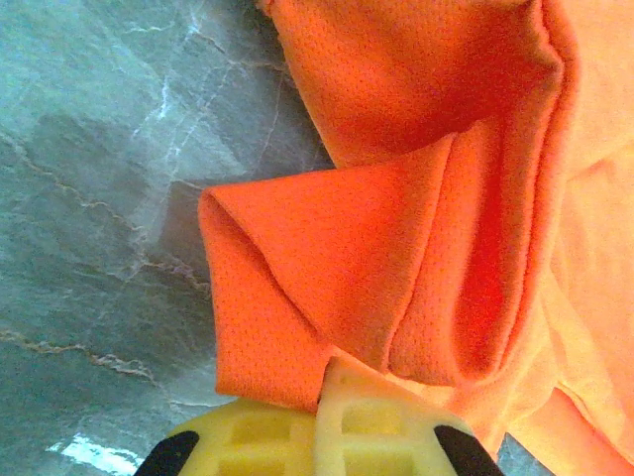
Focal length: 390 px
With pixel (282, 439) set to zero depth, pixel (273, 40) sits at 42 mm.
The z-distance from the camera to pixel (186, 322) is 103 mm.
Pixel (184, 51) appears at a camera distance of 93 mm.
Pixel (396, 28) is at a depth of 88 mm.
